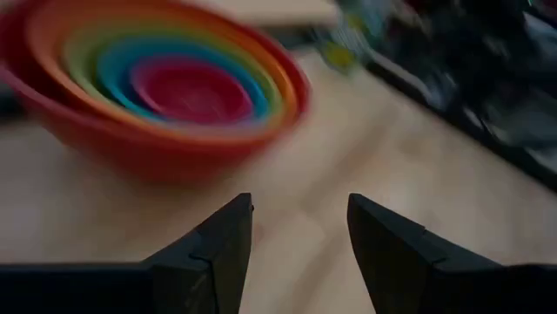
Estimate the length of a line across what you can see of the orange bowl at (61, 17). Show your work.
Physical span ≈ 22.0 cm
Opposite edges: (32, 53), (293, 86)
Span in the image = √((293 − 32)² + (86 − 53)²) = 263 px
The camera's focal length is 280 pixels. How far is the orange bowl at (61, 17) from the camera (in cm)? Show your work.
Distance = focal length × physical span / span in the image = 280 × 22.0 / 263 = 23.4 cm
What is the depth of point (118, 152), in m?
0.175
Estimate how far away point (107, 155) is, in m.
0.182
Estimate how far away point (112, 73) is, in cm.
25.4
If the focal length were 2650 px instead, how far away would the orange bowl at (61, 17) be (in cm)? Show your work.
Distance = focal length × physical span / span in the image = 2650 × 22.0 / 263 = 221.7 cm
